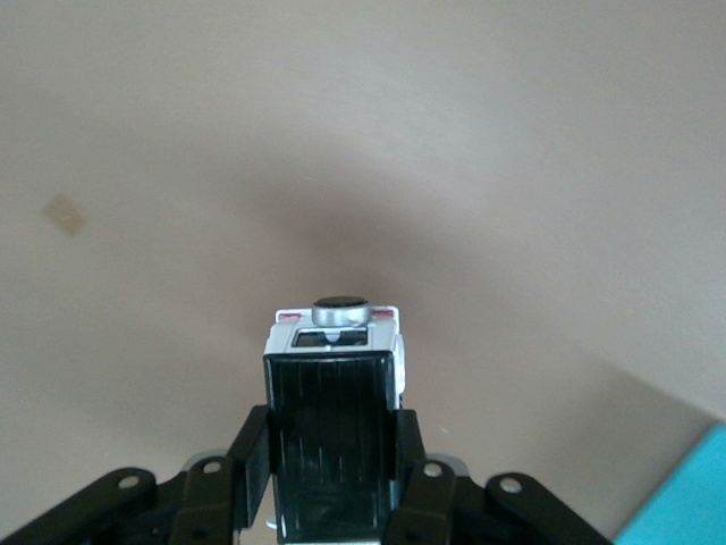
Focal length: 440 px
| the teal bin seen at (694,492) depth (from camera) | 15.1 in |
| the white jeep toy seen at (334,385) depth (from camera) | 5.8 in |
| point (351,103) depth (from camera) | 12.2 in |
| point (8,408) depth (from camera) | 14.9 in |
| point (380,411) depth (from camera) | 5.8 in |
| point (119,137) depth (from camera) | 12.5 in |
